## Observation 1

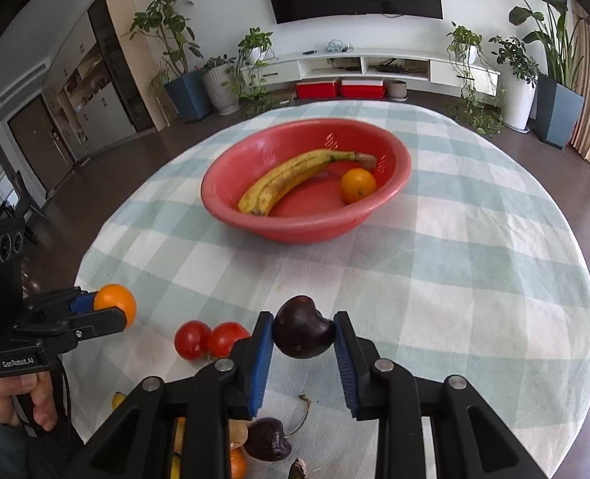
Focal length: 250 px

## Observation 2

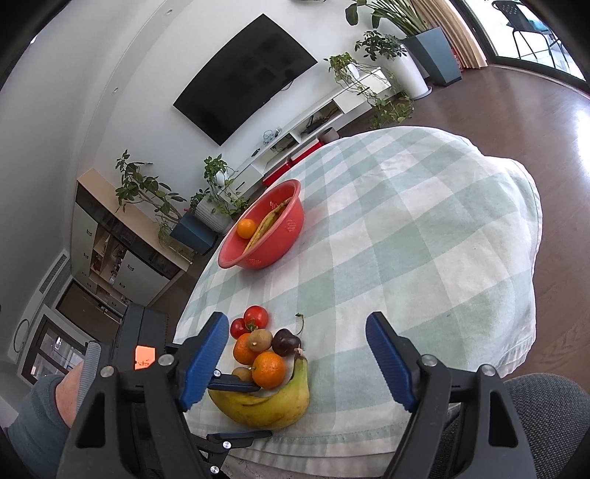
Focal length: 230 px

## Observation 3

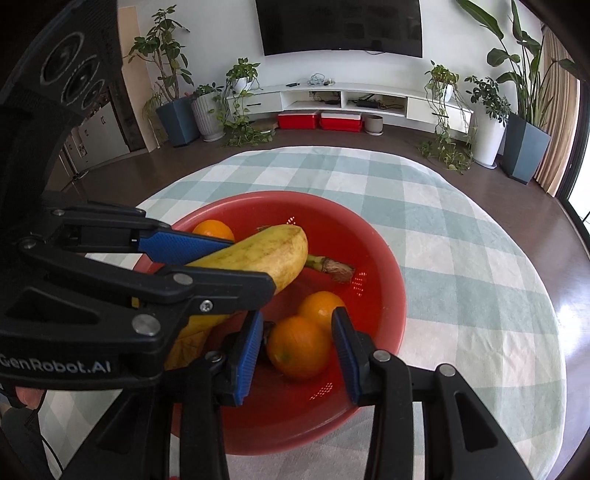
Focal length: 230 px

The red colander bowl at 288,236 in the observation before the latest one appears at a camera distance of 33.1cm.
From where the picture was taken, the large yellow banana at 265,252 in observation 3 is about 11.4cm away.
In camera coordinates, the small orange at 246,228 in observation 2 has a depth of 42.2cm.
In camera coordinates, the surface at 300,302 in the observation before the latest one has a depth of 26.3cm.
